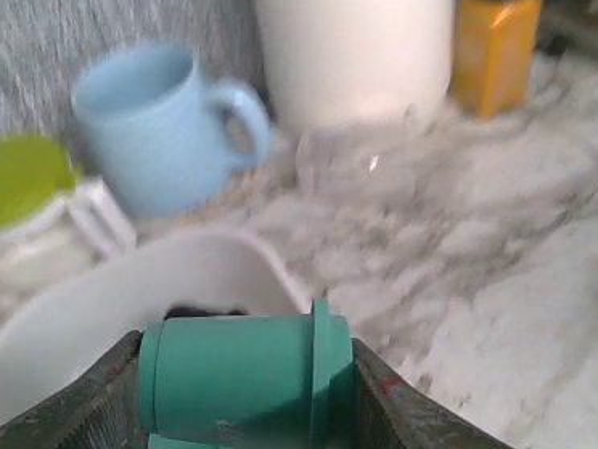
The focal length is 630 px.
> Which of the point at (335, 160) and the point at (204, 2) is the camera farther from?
The point at (204, 2) is the farther one.
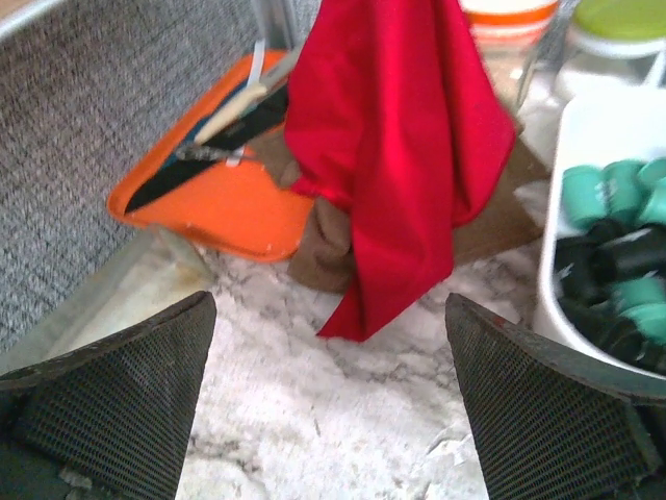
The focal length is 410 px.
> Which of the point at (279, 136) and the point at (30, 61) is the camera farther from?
The point at (279, 136) is the farther one.
